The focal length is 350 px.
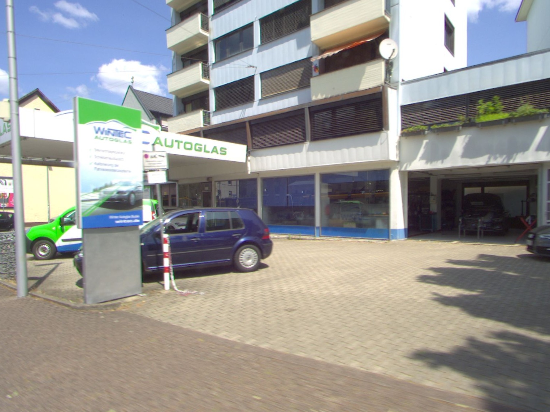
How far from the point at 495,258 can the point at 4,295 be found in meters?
10.6

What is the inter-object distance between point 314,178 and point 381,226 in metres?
3.75

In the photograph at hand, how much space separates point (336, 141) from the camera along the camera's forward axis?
48.2ft

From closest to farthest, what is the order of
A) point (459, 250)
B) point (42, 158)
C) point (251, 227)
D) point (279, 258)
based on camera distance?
point (251, 227), point (279, 258), point (459, 250), point (42, 158)

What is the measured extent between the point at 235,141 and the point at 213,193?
143 inches

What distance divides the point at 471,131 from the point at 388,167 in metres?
3.15

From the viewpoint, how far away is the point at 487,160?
11.7m

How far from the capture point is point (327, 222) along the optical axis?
649 inches

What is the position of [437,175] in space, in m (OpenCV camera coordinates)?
(7.84, -1.42, 16.68)

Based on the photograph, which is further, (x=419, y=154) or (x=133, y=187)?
(x=419, y=154)

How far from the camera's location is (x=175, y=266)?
717 centimetres

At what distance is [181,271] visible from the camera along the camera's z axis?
817cm

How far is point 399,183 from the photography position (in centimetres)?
1376

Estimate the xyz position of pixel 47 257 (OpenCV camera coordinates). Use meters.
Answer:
(-6.97, 1.51, 11.23)

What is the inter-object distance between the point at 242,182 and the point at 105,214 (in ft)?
45.9

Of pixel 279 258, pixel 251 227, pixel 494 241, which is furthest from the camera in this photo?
pixel 494 241

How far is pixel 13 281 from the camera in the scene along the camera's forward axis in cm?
727

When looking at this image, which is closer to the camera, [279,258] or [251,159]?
[279,258]

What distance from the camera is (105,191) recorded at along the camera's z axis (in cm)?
572

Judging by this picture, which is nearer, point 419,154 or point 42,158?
point 419,154

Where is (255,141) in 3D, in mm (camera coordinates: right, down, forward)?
(-940, -3105, 17968)

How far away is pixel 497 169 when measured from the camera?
13871 millimetres

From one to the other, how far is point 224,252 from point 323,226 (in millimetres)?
9089
